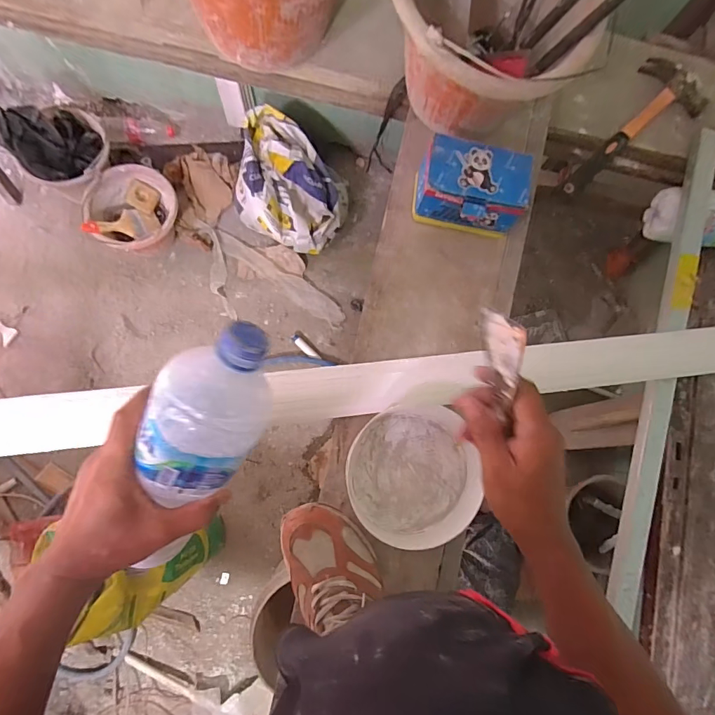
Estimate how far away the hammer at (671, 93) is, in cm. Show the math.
Opposite edges: (669, 60), (571, 195)
Real span parallel to the image plane: about 26.6 cm
Span in the image = sqrt((669 - 571)^2 + (195 - 60)^2) = 167 px
Focal length: about 420 px
Depth = focal length * real span / span in the image = 420 * 26.6 / 167 = 66.9 cm
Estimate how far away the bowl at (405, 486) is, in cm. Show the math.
Opposite edges: (413, 403), (413, 551)
Real span parallel to the image plane: about 19.6 cm
Span in the image = 551 - 403 = 148 px
Depth = focal length * real span / span in the image = 420 * 19.6 / 148 = 55.6 cm
